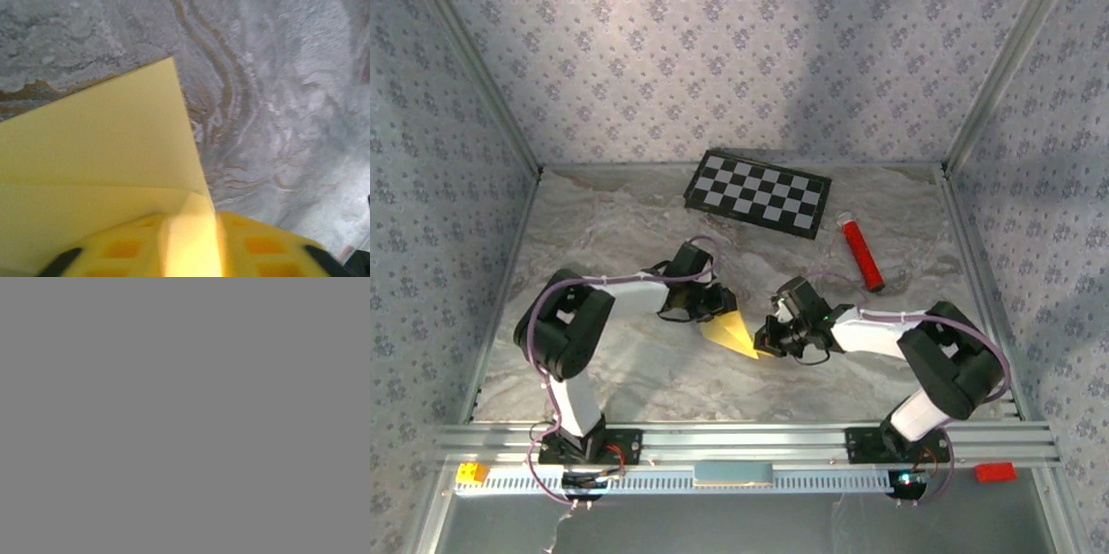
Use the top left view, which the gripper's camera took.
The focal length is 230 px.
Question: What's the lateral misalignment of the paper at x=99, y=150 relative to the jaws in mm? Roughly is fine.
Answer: left by 28

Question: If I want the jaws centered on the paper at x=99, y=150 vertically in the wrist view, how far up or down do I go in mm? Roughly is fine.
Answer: up by 39

